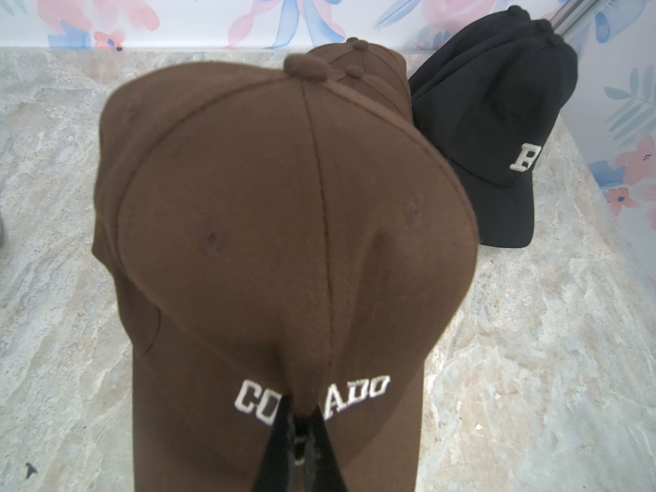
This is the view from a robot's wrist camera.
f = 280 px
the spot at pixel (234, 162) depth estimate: 69mm
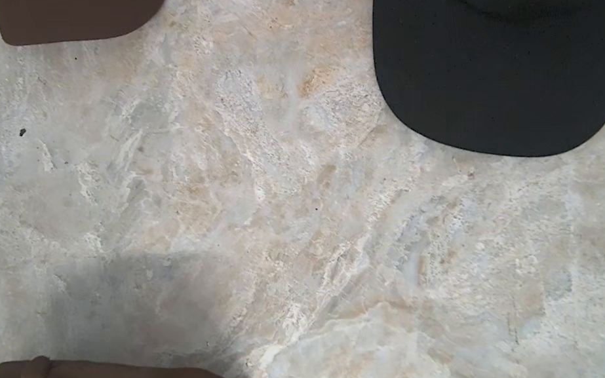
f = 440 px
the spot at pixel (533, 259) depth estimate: 292mm
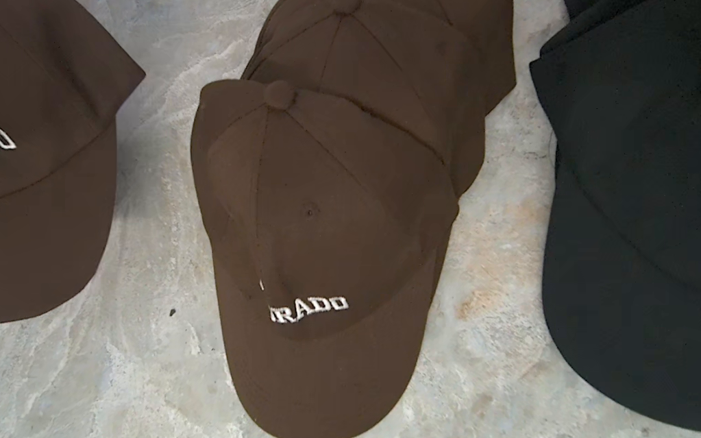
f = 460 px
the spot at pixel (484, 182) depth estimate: 341mm
